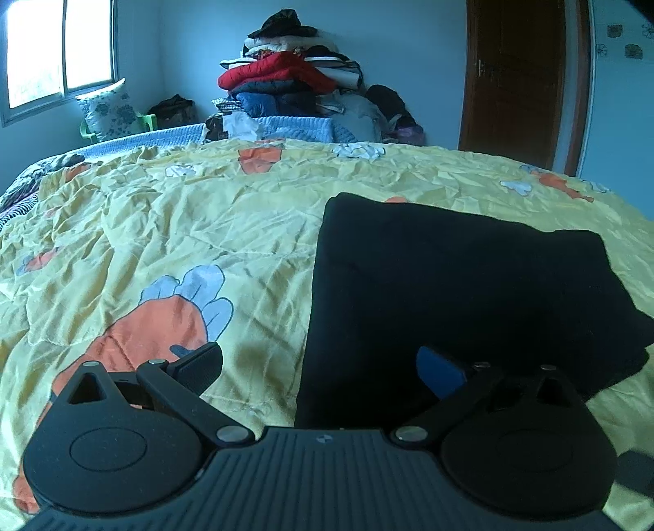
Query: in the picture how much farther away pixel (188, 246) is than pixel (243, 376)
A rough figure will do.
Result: 11 centimeters
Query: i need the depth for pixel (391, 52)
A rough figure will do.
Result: 190 centimeters
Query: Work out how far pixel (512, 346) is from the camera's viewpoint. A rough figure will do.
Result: 15 centimeters
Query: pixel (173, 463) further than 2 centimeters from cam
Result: yes
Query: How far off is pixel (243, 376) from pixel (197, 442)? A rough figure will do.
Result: 11 centimeters
